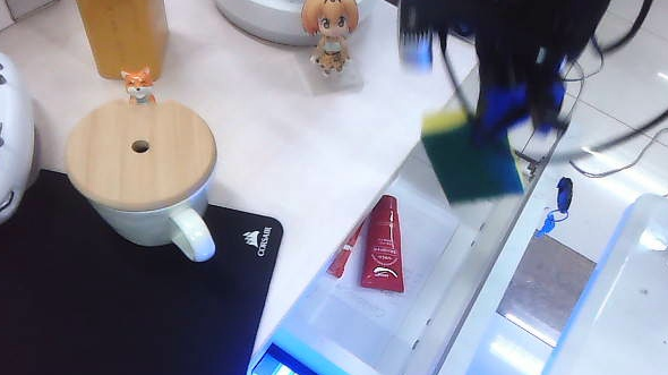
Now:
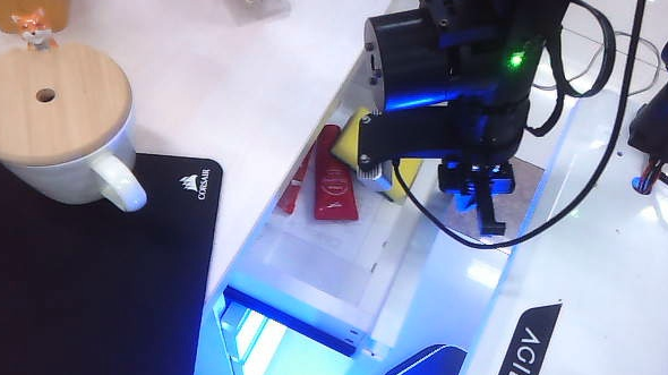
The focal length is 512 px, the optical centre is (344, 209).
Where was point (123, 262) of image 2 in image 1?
[181, 307]
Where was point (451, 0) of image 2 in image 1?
moved
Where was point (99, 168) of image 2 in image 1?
[177, 218]
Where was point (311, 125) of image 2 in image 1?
[371, 196]
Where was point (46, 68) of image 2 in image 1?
[144, 122]
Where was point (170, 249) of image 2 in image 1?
[225, 301]
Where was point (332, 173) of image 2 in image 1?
[383, 243]
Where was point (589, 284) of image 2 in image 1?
out of view
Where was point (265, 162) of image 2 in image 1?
[323, 227]
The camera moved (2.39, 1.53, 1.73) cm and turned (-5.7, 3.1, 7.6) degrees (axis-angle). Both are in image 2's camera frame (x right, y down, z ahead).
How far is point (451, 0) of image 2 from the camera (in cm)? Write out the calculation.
Match in image 1: it moved, so can't triangulate
Depth by eye: about 30.8 cm
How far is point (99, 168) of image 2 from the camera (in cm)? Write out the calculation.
Match in image 1: (177, 218)
Lens distortion: small
Without the rotation = (177, 218) rotated by (5.7, -3.1, -7.6) degrees = (145, 191)
Disparity in x = 145 - 99 = 46 px
Pixels from centre = 145 - 344 = -199 px
Depth = (focal length * move right - pixels from centre * move ahead) / disparity = (512 * 2.39 - (-199) * 1.73) / 46 = (1223.68 - (-344.27)) / 46 = 1567.95 / 46 = 34.1 cm
